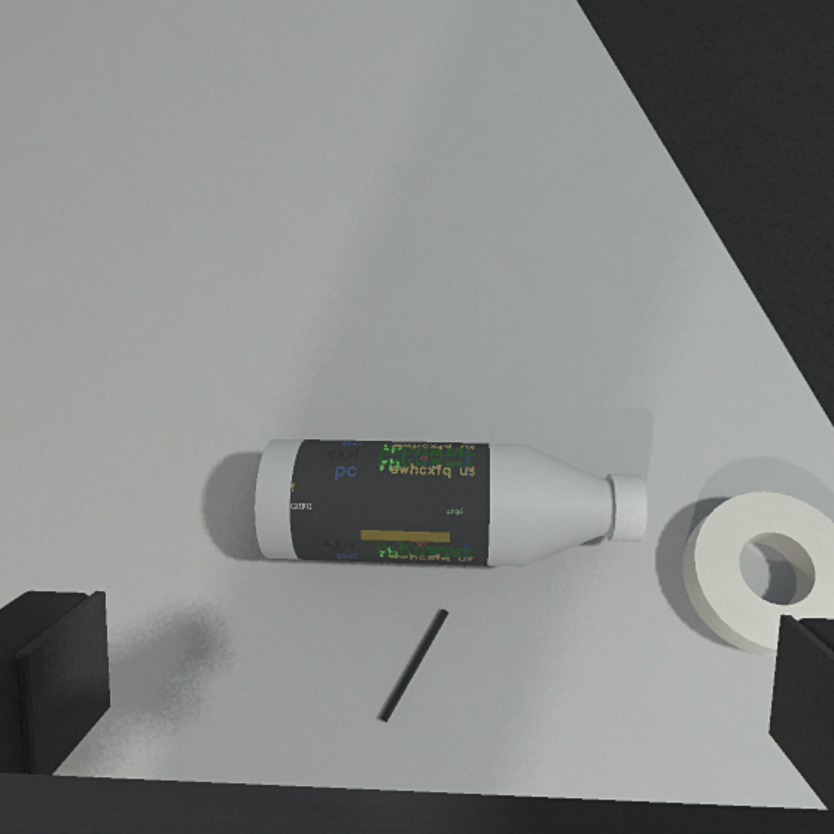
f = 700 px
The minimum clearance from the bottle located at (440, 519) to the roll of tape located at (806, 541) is 1.0 inches.
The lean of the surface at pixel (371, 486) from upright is 85 deg.
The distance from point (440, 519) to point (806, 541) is 6.5 inches.
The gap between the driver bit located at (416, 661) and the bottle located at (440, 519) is 0.9 inches.
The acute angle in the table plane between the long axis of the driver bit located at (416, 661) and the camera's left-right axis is 59 deg.
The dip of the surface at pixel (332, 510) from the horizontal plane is 26 deg.
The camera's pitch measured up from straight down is 24 deg.
